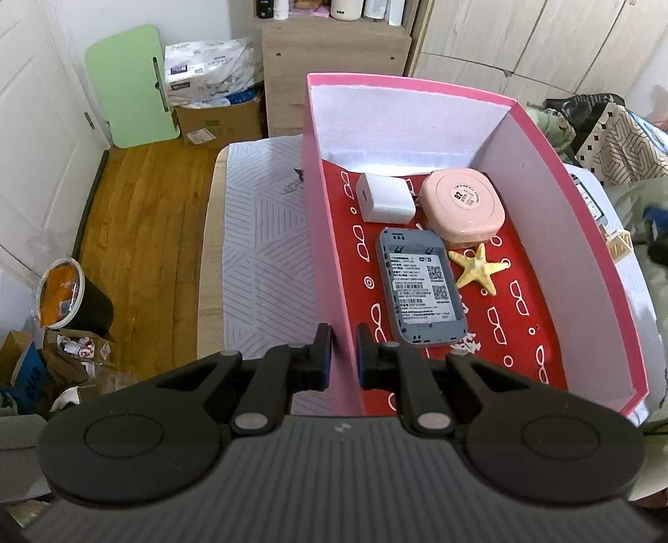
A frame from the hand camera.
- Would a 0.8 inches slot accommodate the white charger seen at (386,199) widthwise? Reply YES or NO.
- NO
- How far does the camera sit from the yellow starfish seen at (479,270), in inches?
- 9.8 inches
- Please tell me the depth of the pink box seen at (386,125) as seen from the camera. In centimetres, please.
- 26.9 centimetres
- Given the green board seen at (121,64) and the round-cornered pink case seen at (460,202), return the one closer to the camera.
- the round-cornered pink case
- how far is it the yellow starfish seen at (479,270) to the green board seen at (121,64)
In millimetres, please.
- 1473 millimetres
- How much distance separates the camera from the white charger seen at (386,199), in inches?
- 10.1 inches
